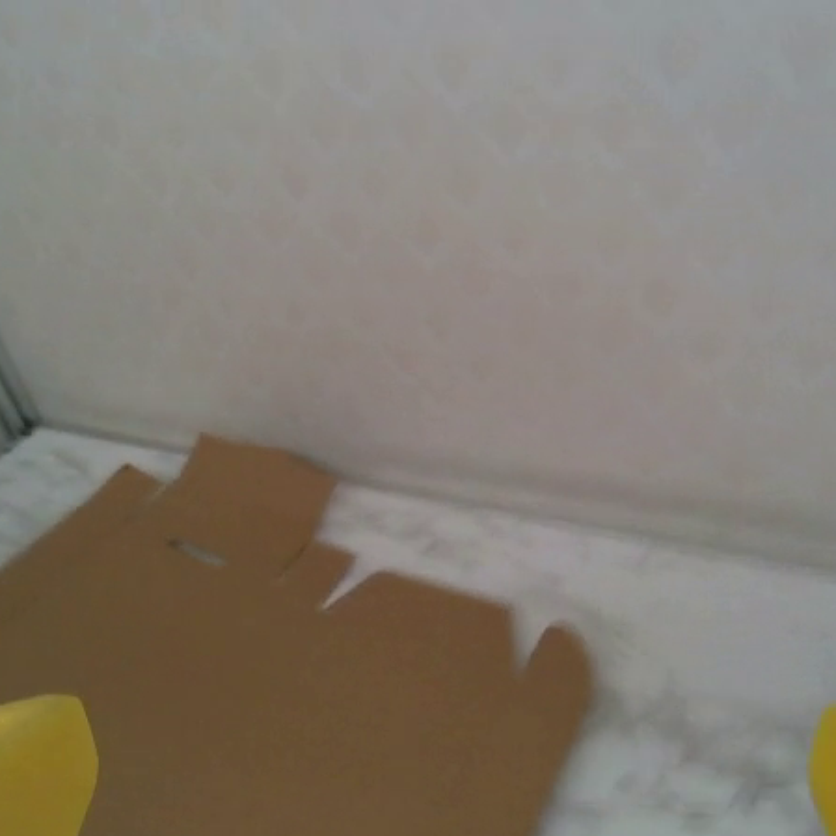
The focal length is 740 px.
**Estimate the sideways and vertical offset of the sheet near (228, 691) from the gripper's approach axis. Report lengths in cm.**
left by 15.2 cm, down by 27.9 cm

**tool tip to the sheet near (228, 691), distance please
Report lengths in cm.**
44.3 cm

